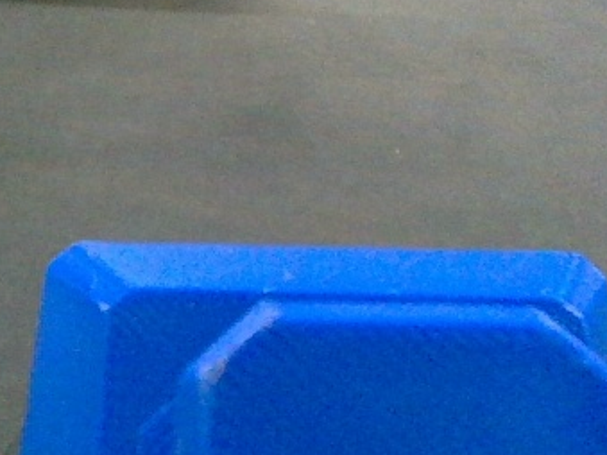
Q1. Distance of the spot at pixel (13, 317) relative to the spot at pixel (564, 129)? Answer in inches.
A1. Roughly 23.5 inches.

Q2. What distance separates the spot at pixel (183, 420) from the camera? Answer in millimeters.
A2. Looks like 61 millimeters.

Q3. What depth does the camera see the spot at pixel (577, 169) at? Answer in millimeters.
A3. Somewhere near 710 millimeters.

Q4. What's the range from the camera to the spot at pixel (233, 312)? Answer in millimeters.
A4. Around 76 millimeters.

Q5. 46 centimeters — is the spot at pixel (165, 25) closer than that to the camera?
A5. No.

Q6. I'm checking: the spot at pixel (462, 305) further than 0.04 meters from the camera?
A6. Yes.

